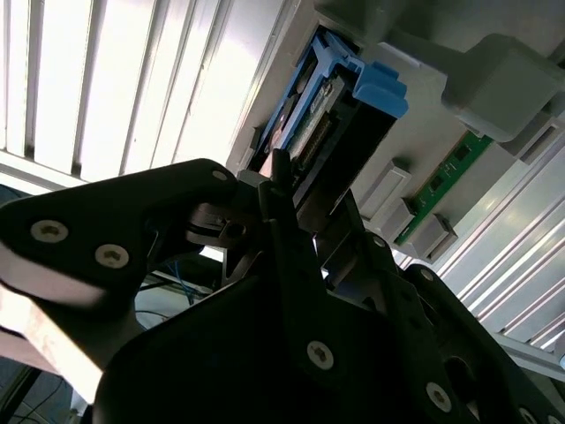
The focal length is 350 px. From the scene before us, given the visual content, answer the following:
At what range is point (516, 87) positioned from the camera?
0.384 feet

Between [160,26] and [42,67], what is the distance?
3.89 inches

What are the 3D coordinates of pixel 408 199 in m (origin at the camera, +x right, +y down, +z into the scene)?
(0.108, -0.009, 0.298)

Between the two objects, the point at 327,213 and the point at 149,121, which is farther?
the point at 149,121

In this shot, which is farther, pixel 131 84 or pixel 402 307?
pixel 131 84

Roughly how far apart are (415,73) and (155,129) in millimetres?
203

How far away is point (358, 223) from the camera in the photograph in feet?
0.44

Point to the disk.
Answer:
(310, 124)

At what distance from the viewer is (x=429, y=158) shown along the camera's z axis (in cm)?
27.8

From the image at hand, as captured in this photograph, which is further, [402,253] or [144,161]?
[402,253]

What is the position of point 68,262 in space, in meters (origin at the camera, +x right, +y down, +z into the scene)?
(-0.039, 0.010, 0.064)

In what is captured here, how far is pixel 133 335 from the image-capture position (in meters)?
0.07

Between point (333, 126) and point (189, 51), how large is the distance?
174 mm

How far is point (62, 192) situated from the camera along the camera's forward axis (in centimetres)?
7.8

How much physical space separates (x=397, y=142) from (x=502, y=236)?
148mm

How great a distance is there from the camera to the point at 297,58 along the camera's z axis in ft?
0.78

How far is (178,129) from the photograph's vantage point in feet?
0.93

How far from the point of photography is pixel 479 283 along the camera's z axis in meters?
0.36
